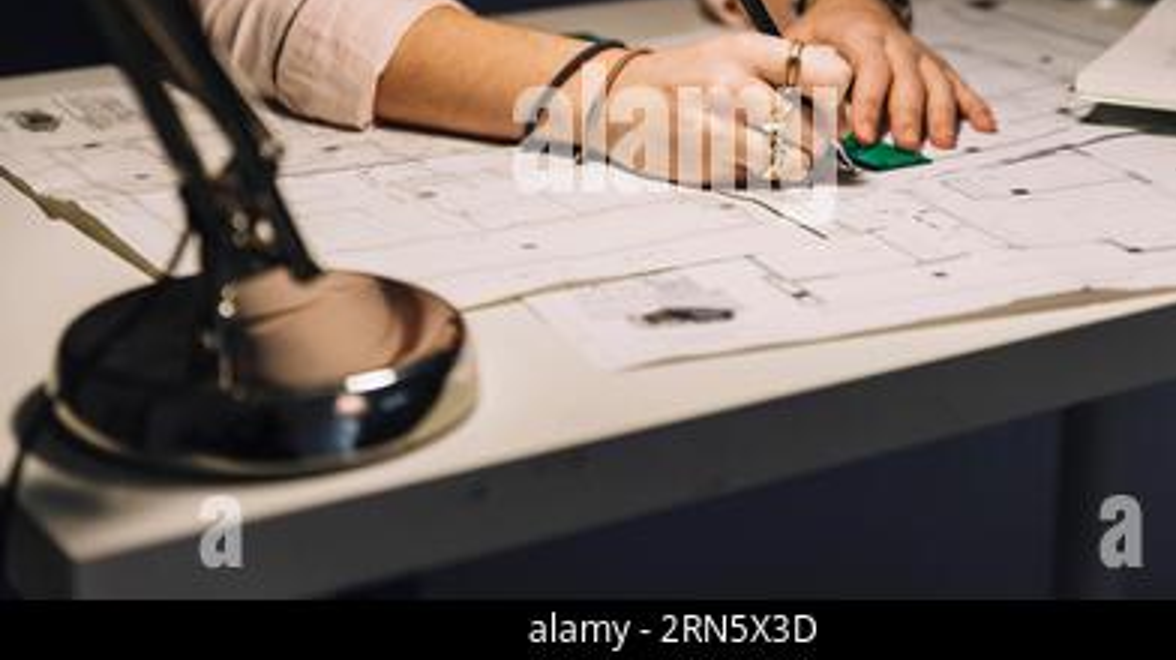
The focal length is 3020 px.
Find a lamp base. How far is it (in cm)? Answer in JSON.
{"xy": [241, 421], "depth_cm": 107.7}
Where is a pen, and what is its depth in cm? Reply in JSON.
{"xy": [751, 1], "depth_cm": 142.2}
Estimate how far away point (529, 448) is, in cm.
110.6
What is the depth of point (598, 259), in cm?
126.0
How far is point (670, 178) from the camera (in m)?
1.36
